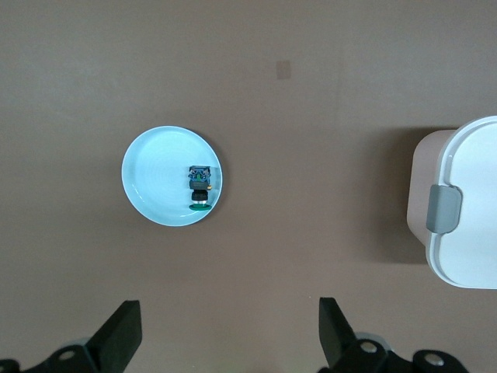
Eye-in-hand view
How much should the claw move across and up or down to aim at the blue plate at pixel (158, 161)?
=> Left by 16.2 cm; up by 8.0 cm
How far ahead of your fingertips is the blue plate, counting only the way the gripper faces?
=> Around 40.0 cm
